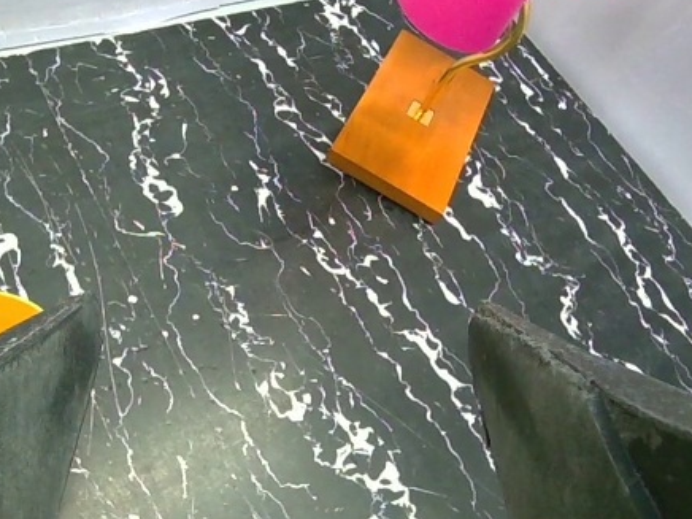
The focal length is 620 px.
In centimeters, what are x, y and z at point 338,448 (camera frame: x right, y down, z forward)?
(-0.6, 13.8, 46.1)

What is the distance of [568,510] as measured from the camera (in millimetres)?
100

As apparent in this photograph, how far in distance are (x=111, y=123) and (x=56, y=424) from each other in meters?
0.453

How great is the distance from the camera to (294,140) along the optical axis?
584mm

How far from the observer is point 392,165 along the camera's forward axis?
586mm

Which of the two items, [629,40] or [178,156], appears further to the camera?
[629,40]

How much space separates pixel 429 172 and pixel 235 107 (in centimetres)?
19.3

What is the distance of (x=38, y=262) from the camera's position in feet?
1.444

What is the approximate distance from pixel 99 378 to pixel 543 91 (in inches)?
23.72

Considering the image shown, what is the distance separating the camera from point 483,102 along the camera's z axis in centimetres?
67.7

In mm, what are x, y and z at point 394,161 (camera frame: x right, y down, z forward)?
(45, -93, 589)

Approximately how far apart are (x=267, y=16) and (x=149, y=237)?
30.4 cm

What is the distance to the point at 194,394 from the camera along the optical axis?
43.9 centimetres

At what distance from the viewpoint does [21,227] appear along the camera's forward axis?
1.468 ft

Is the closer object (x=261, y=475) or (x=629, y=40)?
(x=261, y=475)

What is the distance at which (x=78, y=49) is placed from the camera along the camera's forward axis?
21.38 inches

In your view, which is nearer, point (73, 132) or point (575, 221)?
point (73, 132)

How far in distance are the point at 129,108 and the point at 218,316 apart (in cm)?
21.0

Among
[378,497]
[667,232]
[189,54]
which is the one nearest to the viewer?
[378,497]

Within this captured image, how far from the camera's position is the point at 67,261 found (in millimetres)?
449

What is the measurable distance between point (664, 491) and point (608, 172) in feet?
2.345

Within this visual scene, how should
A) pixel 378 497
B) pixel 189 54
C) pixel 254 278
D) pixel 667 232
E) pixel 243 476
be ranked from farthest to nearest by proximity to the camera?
pixel 667 232 > pixel 189 54 > pixel 254 278 > pixel 378 497 > pixel 243 476

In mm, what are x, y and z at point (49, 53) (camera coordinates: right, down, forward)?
(-266, -186, 530)
